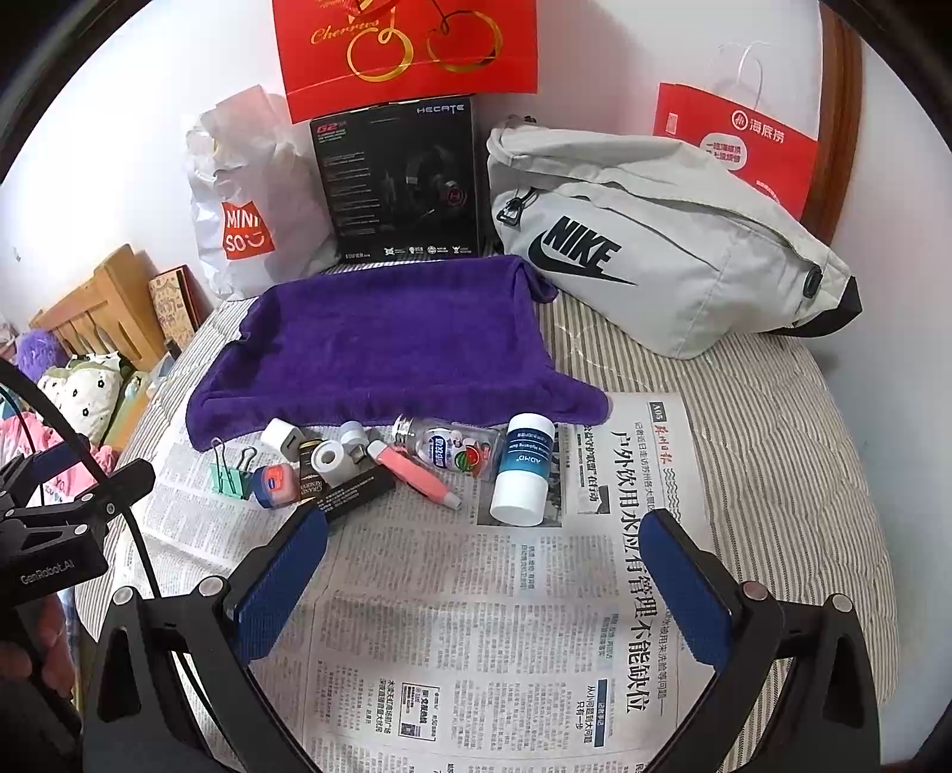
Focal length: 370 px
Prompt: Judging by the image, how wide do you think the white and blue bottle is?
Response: 33 millimeters

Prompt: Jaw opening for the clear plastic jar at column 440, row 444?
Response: 36 millimeters

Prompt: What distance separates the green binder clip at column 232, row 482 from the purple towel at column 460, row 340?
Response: 257 millimeters

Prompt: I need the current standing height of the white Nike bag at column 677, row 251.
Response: 187 millimeters

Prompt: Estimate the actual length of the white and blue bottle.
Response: 79 millimeters

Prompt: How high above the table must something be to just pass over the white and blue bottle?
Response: 34 millimeters

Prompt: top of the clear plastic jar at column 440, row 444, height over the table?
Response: 34 millimeters

